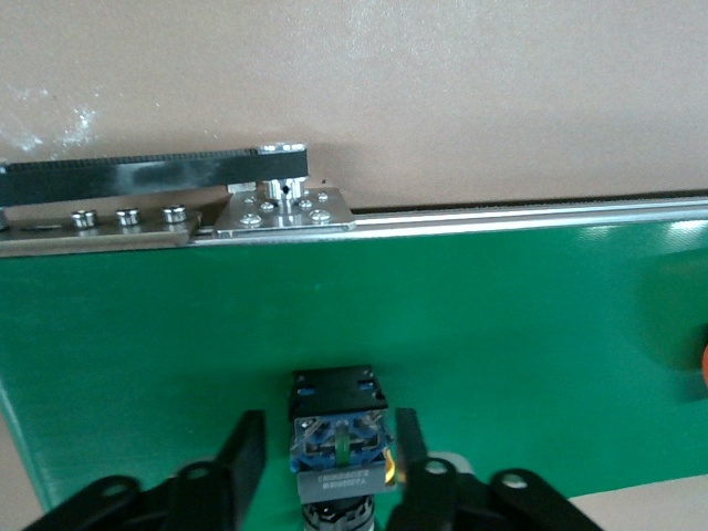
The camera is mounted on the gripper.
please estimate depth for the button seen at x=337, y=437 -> 14.6 cm.
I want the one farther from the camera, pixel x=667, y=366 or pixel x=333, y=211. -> Pixel x=667, y=366.
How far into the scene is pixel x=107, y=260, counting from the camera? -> 13.8 cm.
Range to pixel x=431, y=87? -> 19.9 cm.
